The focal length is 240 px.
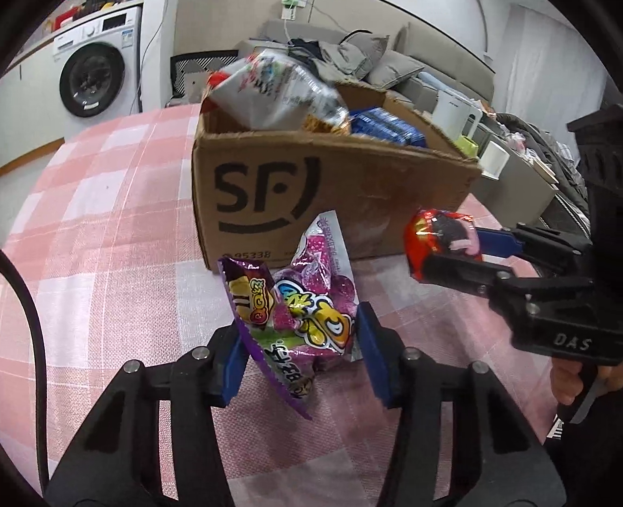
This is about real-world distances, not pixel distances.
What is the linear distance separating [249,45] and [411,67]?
1.39m

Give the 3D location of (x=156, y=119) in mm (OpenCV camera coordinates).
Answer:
(-303, -258, 349)

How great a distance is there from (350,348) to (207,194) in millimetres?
107

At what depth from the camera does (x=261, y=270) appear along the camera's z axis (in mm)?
107

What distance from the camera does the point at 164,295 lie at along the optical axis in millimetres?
162

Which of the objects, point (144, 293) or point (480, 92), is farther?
point (480, 92)

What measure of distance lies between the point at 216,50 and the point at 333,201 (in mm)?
2406

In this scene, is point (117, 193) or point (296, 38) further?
point (296, 38)

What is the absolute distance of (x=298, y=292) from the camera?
0.385 ft

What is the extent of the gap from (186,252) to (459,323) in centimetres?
26.3

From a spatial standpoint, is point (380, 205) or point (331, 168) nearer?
point (331, 168)

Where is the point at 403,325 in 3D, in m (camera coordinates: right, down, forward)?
(0.077, 0.061, 0.187)

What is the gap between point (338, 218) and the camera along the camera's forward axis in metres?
0.16

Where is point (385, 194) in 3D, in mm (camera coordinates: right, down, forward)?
(50, -39, 156)

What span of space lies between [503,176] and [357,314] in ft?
4.68

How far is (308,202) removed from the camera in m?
0.14

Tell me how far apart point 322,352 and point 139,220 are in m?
0.22

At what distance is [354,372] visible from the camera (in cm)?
15.7

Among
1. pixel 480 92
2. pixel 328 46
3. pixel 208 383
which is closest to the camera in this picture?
pixel 208 383

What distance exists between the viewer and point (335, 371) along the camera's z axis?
155 millimetres

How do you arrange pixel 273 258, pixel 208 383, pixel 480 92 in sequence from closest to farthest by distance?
pixel 208 383, pixel 273 258, pixel 480 92

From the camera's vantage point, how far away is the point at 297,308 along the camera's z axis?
0.11 meters

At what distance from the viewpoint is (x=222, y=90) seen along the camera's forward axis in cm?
10.8
